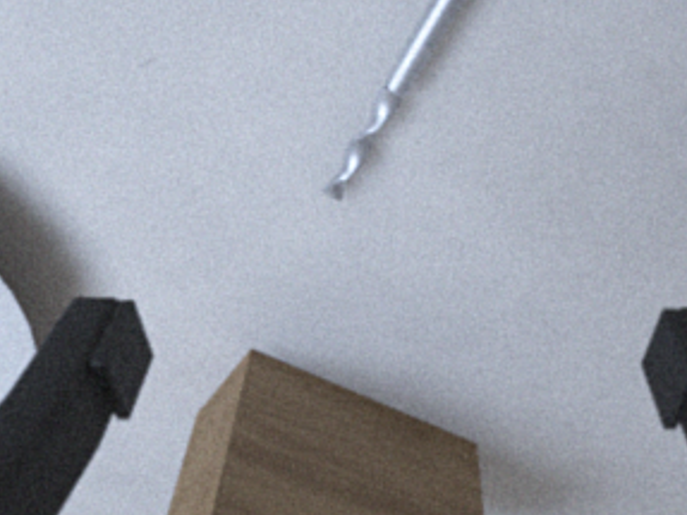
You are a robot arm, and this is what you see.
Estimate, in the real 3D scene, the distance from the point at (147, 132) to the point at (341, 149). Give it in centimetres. The vector from the point at (147, 132) to the point at (341, 149) has a length of 6.9 centimeters.
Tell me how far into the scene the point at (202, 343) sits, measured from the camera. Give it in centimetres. The point at (202, 343) appears at a camera distance of 30.5 centimeters.
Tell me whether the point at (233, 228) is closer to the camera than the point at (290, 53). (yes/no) No
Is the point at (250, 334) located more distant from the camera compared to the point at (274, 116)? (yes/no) Yes
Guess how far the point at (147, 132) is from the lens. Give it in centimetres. In this image, the depth of the point at (147, 132) is roughly 23.0 centimeters.
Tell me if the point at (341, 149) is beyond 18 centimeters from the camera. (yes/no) Yes
